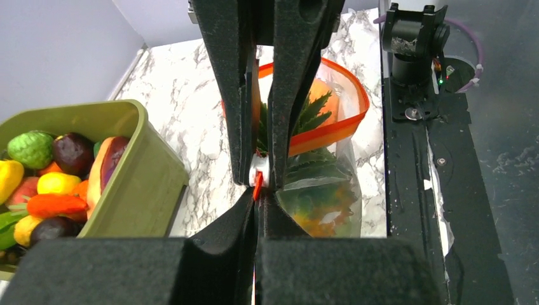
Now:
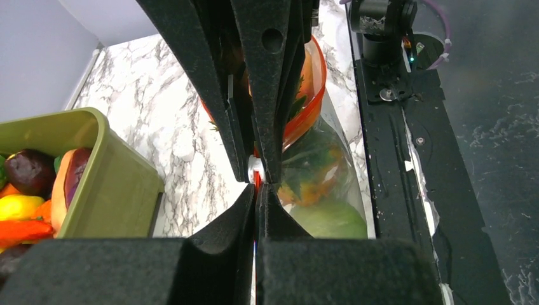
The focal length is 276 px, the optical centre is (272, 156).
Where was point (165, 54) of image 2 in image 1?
[203, 58]
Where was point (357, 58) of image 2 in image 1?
[386, 76]
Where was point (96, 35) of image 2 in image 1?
[142, 37]
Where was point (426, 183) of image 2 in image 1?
[443, 204]
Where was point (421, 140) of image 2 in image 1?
[443, 160]
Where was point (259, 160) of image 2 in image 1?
moved
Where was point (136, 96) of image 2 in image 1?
[172, 95]
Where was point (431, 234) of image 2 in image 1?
[444, 254]
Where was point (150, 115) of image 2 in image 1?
[183, 113]
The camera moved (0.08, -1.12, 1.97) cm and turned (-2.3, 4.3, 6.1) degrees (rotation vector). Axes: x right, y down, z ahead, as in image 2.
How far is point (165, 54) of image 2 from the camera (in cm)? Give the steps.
Same point in image 1: (203, 58)
Lens distortion: small
Without the rotation = (203, 58) rotated by (2.3, -4.3, -6.1) degrees = (168, 52)
Disparity in x = 168 - 165 = 3 px, too small to triangulate
Estimated depth ≈ 71.1 cm
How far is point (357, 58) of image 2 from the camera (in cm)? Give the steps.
Same point in image 1: (386, 76)
Lens distortion: small
Without the rotation = (386, 76) rotated by (2.3, -4.3, -6.1) degrees = (354, 56)
Disparity in x = 354 - 357 = -3 px, too small to triangulate
Estimated depth ≈ 51.7 cm
